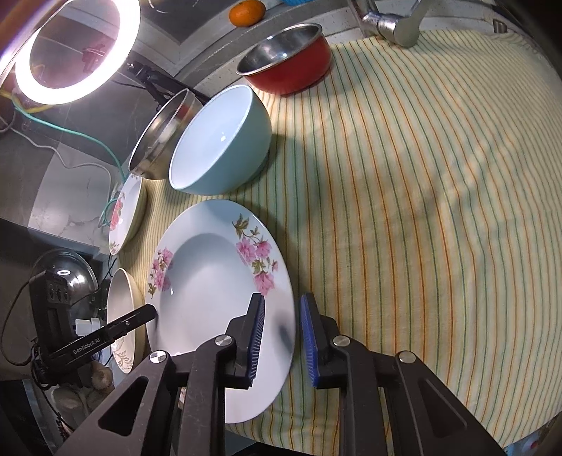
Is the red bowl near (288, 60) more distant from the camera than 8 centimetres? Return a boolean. true
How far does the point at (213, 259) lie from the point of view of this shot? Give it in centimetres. 20
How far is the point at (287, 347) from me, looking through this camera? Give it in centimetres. 13
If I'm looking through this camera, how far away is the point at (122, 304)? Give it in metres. 0.31
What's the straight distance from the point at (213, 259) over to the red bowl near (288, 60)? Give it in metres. 0.22
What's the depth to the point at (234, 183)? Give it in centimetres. 18
